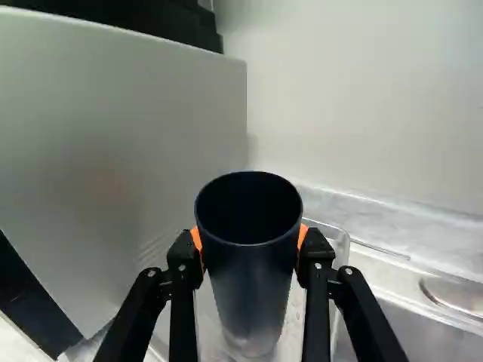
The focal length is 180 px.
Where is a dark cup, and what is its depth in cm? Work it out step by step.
Position in the image: (247, 210)
Edges: (241, 172), (275, 344)
Size in the image = sqrt((275 - 241)**2 + (344 - 172)**2) = 175 px
Actual size ~ 17.0 cm
Depth = focal length * actual size / size in the image = 180 * 17.0 / 175 = 17.5 cm
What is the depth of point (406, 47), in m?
0.262
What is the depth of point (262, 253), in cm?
9.7
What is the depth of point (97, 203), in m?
0.172
